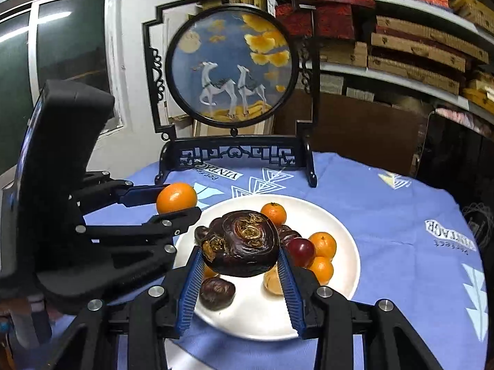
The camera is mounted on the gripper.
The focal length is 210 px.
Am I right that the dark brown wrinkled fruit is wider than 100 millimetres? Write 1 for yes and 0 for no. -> 0
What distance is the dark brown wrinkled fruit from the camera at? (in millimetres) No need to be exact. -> about 112 millimetres
